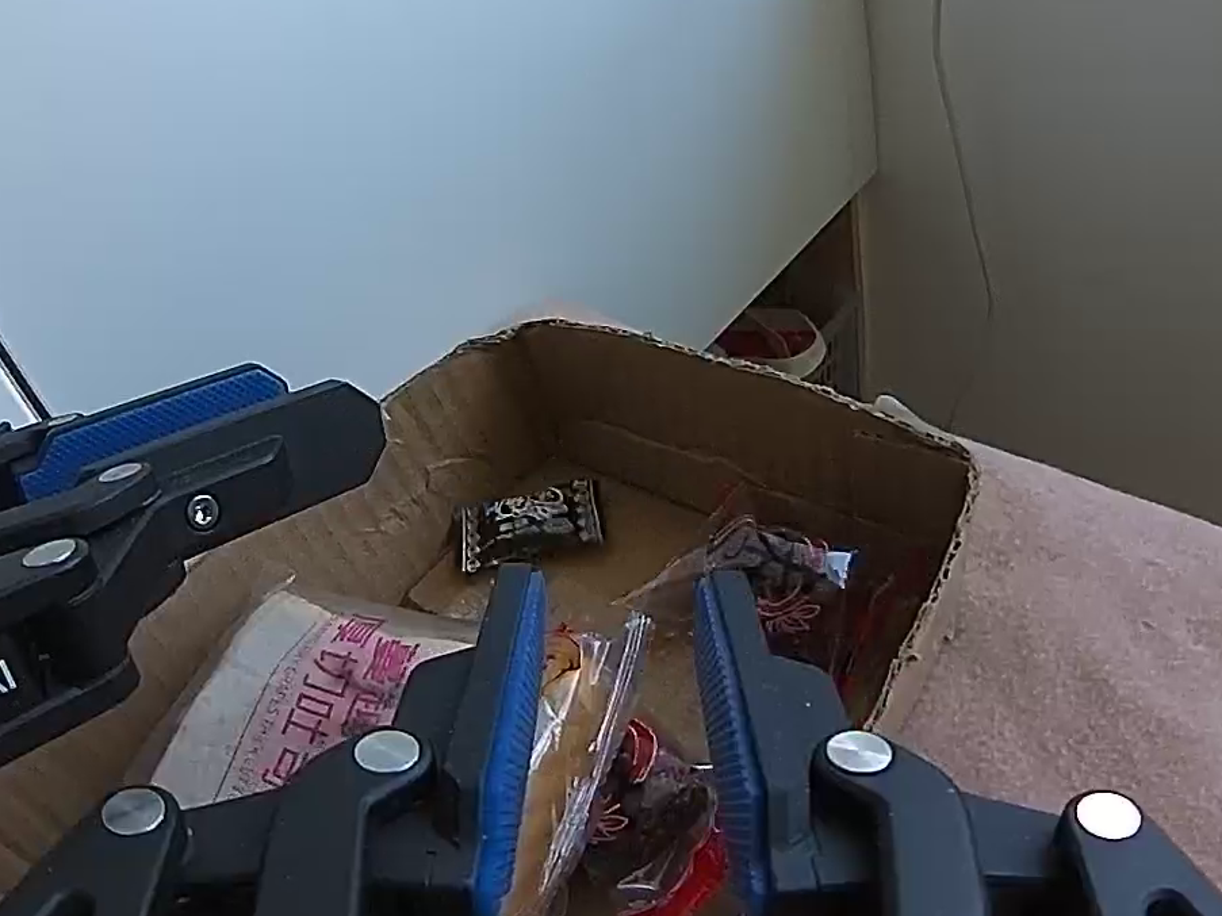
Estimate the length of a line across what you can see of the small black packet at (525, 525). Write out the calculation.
True size ~ 4.9 cm
Edge pixels: (457, 540), (600, 509)
Apparent size = sqrt((600 - 457)**2 + (540 - 509)**2) = 146 px
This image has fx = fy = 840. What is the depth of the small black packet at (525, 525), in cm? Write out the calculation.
Distance from the camera = focal length * true size / apparent size = 840 * 4.9 / 146 = 28.2 cm
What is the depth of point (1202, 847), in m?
0.144
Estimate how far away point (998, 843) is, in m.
0.063
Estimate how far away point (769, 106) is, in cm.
53.4
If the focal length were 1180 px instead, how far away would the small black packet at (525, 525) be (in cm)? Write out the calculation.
Distance from the camera = focal length * true size / apparent size = 1180 * 4.9 / 146 = 39.6 cm
